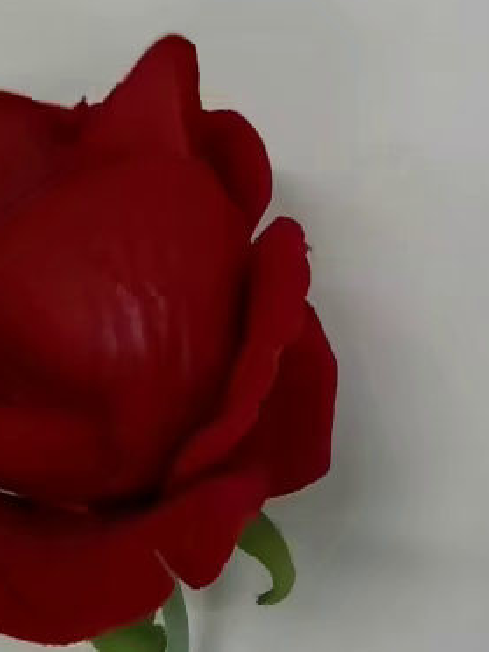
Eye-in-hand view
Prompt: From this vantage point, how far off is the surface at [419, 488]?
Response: Its depth is about 14cm.

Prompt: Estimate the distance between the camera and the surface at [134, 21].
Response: About 15cm from the camera.

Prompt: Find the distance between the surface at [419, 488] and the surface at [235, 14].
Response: ~10cm

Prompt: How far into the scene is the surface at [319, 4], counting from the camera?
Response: Roughly 14cm from the viewpoint.

